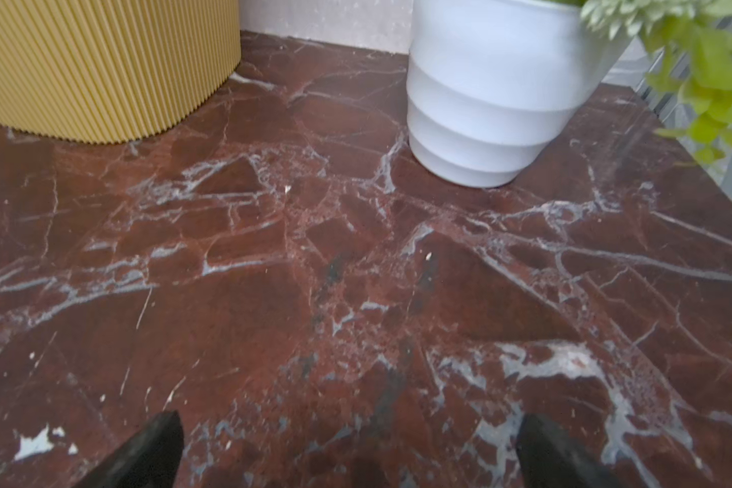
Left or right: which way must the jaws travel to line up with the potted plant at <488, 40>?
That's right.
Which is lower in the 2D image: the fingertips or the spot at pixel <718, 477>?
The spot at pixel <718, 477> is lower in the 2D image.
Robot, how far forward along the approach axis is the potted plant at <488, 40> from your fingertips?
130mm or so.
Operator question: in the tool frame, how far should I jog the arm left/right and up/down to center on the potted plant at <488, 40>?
It's 73mm to the right and 90mm up.
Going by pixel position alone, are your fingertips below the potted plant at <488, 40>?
Yes.
